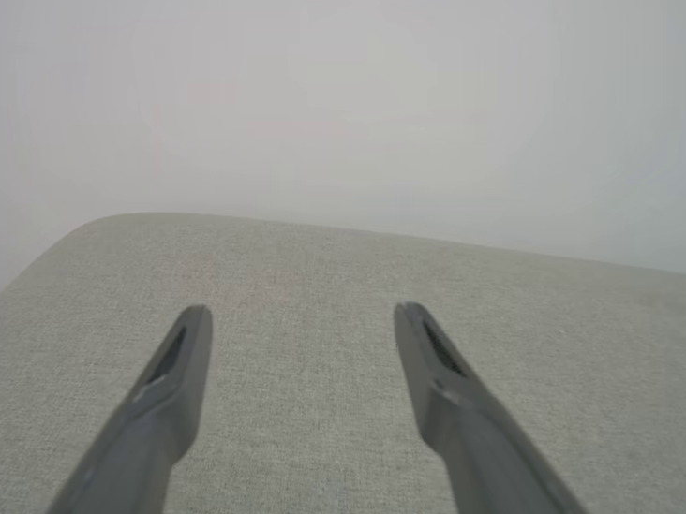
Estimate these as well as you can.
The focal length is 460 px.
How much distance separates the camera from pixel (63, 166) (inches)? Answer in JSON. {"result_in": 22.2}
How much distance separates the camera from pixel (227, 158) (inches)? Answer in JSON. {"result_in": 22.6}
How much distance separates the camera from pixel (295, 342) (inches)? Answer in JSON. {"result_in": 12.4}
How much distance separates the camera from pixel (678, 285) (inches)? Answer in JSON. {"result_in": 17.1}
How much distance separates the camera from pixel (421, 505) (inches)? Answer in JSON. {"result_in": 9.1}
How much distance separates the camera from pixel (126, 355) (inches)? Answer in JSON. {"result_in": 11.4}
